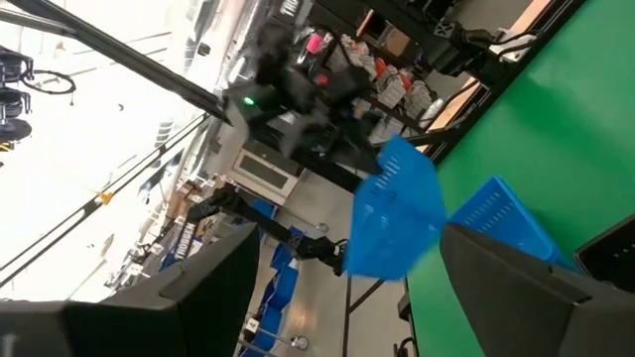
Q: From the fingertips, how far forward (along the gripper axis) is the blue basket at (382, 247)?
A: roughly 20 cm
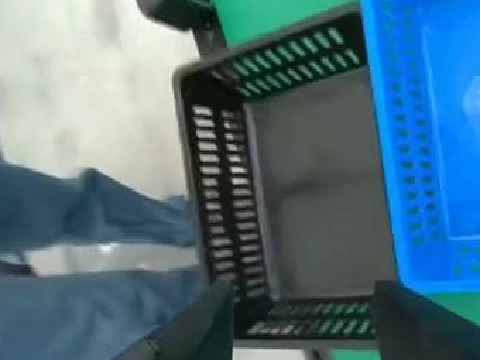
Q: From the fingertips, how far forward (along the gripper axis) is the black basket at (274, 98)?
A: roughly 21 cm
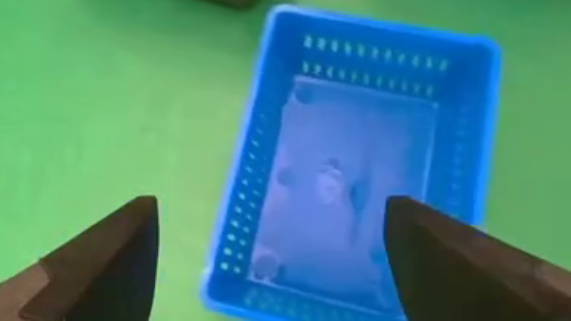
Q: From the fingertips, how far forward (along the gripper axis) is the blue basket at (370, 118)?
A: roughly 19 cm
